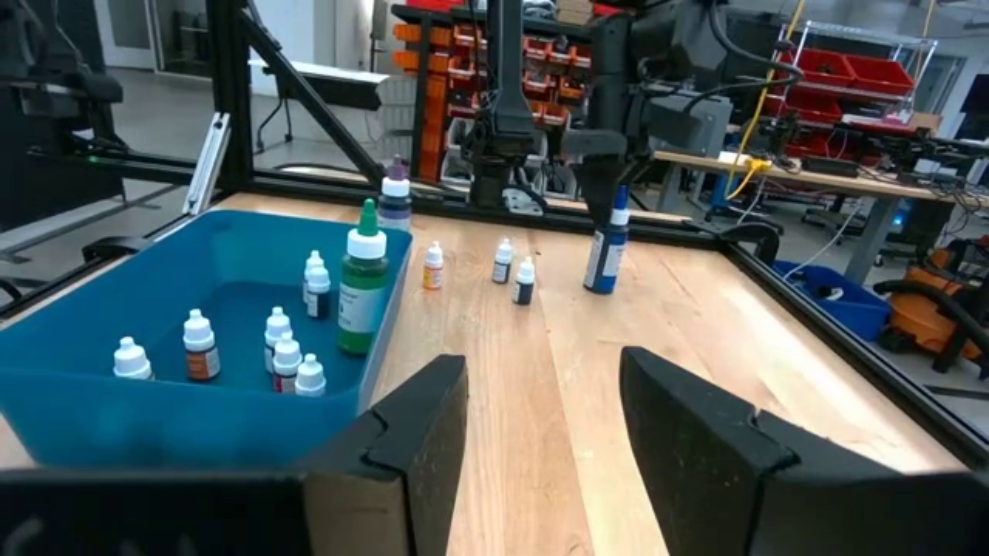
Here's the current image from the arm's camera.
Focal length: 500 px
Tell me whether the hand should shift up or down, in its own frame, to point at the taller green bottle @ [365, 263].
To aim directly at the taller green bottle @ [365, 263], the end effector must shift, in its own frame, down.
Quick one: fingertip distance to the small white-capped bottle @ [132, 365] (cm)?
I estimate 26.6 centimeters.
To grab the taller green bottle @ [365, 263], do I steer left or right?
Left, as far as I can tell.
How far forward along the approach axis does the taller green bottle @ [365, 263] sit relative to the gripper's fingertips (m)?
Around 0.231 meters to go.
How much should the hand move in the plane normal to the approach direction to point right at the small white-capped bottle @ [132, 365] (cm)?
Shift 21.0 centimeters to the left and 8.3 centimeters down.
